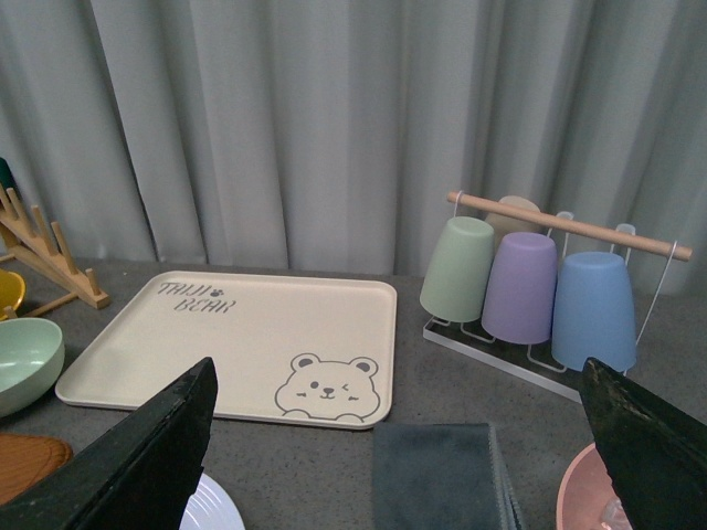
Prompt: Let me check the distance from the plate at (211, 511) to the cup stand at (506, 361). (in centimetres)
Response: 34.8

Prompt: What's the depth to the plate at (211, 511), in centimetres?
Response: 34.2

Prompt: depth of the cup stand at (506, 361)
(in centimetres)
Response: 51.4

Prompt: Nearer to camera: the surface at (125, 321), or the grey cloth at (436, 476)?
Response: grey cloth at (436, 476)

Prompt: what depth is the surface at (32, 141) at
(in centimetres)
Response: 66.8

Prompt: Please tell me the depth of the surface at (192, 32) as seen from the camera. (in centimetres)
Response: 56.6

